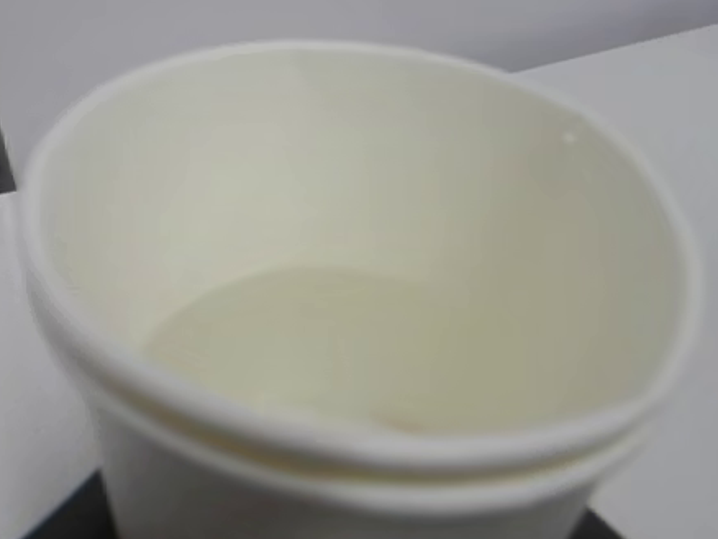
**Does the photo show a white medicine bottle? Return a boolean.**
False

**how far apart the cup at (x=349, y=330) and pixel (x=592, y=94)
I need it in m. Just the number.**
0.270

